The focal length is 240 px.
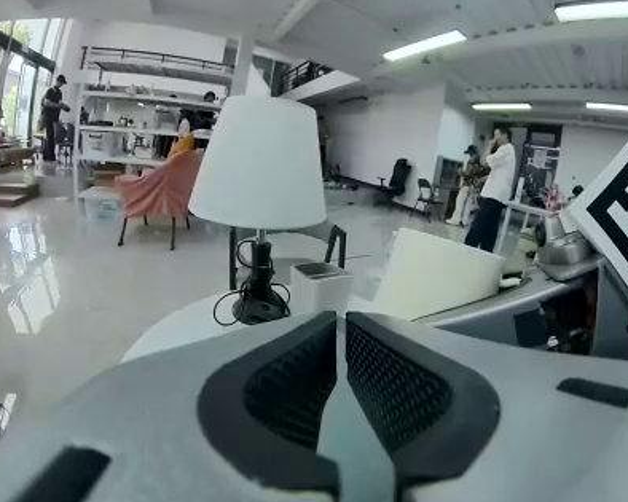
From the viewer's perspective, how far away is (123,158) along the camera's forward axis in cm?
254.6

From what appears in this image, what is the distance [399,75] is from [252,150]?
511.5 centimetres

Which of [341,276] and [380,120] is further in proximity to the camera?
[380,120]

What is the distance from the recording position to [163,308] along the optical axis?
1.369m

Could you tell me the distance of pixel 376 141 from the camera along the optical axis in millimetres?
4888

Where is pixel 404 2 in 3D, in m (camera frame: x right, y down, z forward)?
(0.970, -2.768, 1.683)

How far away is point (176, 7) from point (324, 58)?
2544mm

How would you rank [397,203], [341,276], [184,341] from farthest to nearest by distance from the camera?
1. [397,203]
2. [341,276]
3. [184,341]

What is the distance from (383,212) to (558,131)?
4.793 meters

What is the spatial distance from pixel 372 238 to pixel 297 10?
3.103m

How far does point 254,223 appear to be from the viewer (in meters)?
0.291

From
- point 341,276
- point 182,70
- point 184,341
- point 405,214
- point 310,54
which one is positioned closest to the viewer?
point 184,341

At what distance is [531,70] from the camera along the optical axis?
2178 millimetres

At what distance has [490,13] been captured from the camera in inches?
54.80

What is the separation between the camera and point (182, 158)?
1.761 meters

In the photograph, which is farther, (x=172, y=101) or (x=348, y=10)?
(x=172, y=101)

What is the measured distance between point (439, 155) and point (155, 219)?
4.854 m

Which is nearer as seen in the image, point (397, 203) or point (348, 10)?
point (348, 10)

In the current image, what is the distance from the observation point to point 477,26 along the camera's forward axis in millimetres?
1702

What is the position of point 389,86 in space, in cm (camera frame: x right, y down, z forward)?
(159.0, -348.0, 418.9)

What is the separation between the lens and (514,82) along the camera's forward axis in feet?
9.001

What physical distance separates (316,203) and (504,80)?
16.757 ft

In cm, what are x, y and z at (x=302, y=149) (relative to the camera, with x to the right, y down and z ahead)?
(-1.8, -13.8, 30.7)
